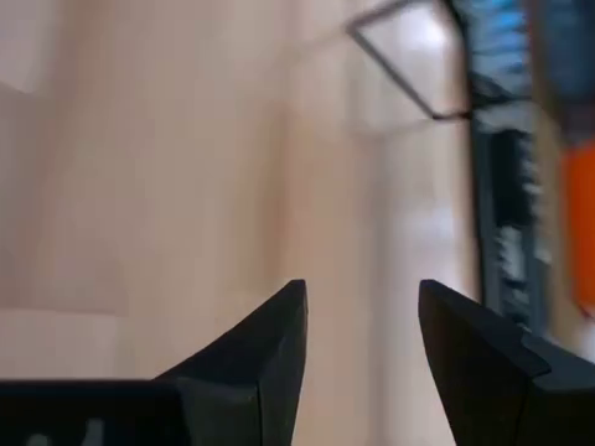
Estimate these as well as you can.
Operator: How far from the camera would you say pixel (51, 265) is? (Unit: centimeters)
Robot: About 16.0 centimeters
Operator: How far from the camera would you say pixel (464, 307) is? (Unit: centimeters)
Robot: About 8.4 centimeters
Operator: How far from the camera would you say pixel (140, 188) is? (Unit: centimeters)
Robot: About 19.1 centimeters
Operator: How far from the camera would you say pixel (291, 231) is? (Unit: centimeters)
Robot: About 26.3 centimeters
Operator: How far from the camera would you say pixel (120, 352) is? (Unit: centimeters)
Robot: About 17.4 centimeters
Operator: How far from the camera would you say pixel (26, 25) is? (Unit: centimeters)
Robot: About 16.5 centimeters
